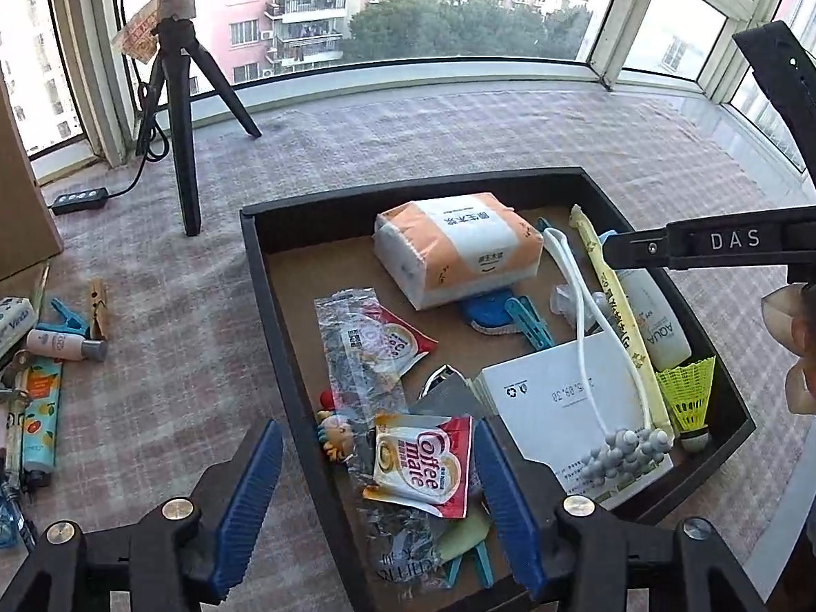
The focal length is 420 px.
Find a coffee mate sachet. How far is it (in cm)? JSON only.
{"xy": [421, 462], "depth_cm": 22.9}
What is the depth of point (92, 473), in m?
0.224
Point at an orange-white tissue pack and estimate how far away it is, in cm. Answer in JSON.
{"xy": [455, 253], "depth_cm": 28.2}
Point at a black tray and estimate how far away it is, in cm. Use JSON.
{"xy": [276, 328], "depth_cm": 25.4}
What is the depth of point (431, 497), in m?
0.217
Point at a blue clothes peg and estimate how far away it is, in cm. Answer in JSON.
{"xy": [527, 320], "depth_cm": 31.1}
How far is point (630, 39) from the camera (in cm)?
60.8
